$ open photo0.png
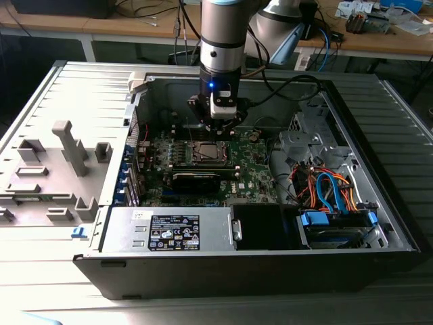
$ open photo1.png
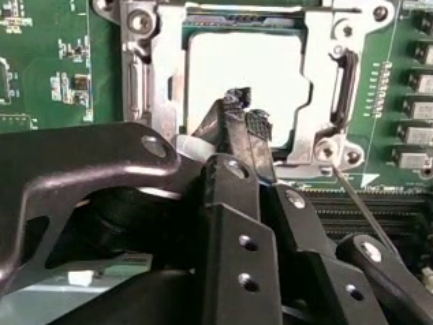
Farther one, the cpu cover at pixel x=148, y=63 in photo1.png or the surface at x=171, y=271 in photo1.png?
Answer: the cpu cover at pixel x=148, y=63 in photo1.png
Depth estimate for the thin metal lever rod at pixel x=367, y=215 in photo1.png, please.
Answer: 222 mm
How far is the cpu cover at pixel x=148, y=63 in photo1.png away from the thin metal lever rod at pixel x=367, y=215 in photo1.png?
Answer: 107 mm
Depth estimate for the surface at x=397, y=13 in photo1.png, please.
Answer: 189 mm
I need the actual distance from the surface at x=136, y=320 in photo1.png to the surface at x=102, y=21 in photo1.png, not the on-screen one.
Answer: 133 mm
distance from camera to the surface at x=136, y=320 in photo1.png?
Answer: 77 mm
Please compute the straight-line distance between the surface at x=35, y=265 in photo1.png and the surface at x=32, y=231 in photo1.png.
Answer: 8 mm
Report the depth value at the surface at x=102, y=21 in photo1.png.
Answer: 186 mm
